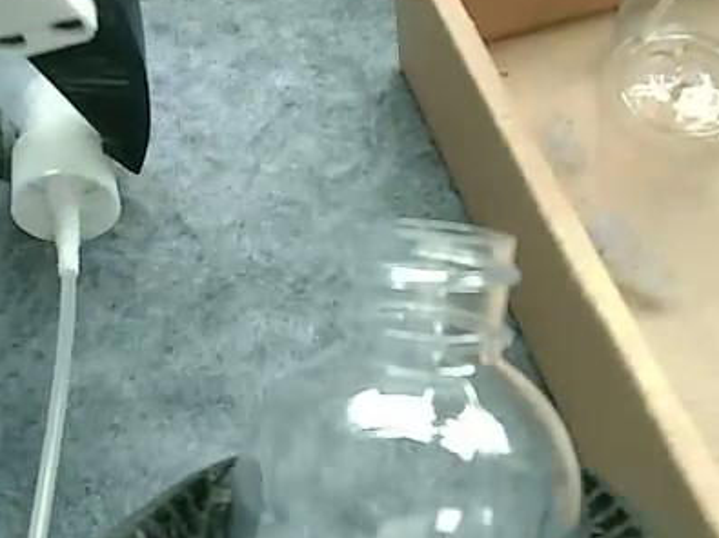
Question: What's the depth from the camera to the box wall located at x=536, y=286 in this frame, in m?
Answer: It's 0.156 m away.

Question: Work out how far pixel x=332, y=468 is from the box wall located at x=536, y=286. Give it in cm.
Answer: It's about 7.3 cm.

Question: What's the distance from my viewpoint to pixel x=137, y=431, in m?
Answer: I'd say 0.168 m.

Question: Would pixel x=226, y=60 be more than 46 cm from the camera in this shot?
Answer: no

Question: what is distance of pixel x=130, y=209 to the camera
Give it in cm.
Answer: Close to 19.7 cm.

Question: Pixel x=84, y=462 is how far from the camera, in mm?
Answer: Close to 165 mm.

